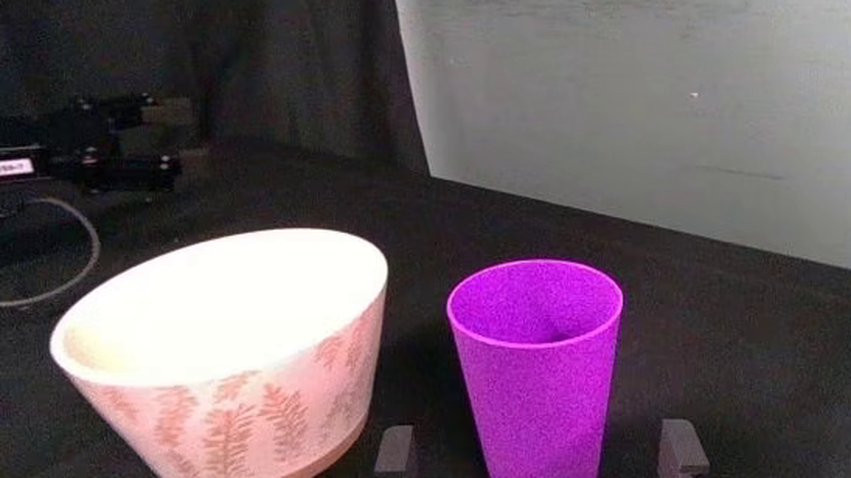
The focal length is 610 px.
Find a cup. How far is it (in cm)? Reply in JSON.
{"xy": [533, 322], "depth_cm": 26.1}
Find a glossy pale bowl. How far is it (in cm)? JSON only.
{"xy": [215, 402], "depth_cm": 20.9}
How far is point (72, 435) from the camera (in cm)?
30.8
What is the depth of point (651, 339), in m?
0.34
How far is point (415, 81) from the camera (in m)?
1.04
